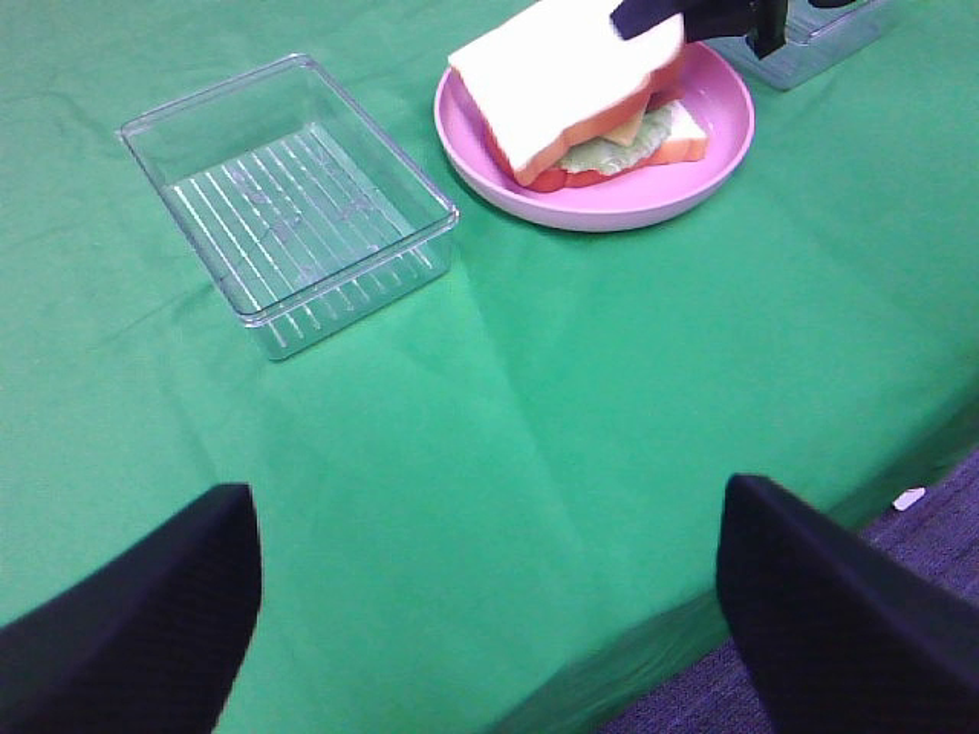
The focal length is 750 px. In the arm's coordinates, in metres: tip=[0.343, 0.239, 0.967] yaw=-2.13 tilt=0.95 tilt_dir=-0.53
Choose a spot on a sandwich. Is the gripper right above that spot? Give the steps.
Sandwich: at (578, 106)
Going straight down, the gripper lands at: (487, 724)
Error right in the image ≈ 0.053 m
Error up in the image ≈ 0.329 m
Image right, in the arm's axes = (cos(yaw), sin(yaw)) = (cos(-2.13), sin(-2.13)) = (-0.531, -0.848)
Image up, in the arm's axes = (-sin(yaw), cos(yaw)) = (0.848, -0.531)
Move = error right · image right + error up · image up = 0.053 · (-0.531, -0.848) + 0.329 · (0.848, -0.531) = (0.251, -0.220) m
New position = tip + move = (0.343, 0.239) + (0.251, -0.220) = (0.594, 0.019) m
Distance to move = √(0.251² + (-0.220)²) = 0.334 m
Lined up (within 0.02 m)? 0.334 ≥ 0.02, so no
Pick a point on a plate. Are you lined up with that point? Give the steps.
Plate: at (650, 194)
Going straight down, the gripper lands at: (487, 724)
Error right in the image ≈ 0.104 m
Error up in the image ≈ 0.307 m
Image right, in the arm's axes = (cos(yaw), sin(yaw)) = (cos(-2.13), sin(-2.13)) = (-0.531, -0.848)
Image up, in the arm's axes = (-sin(yaw), cos(yaw)) = (0.848, -0.531)
Move = error right · image right + error up · image up = 0.104 · (-0.531, -0.848) + 0.307 · (0.848, -0.531) = (0.205, -0.251) m
New position = tip + move = (0.343, 0.239) + (0.205, -0.251) = (0.548, -0.012) m
Distance to move = √(0.205² + (-0.251)²) = 0.324 m
Lined up (within 0.02 m)? 0.324 ≥ 0.02, so no
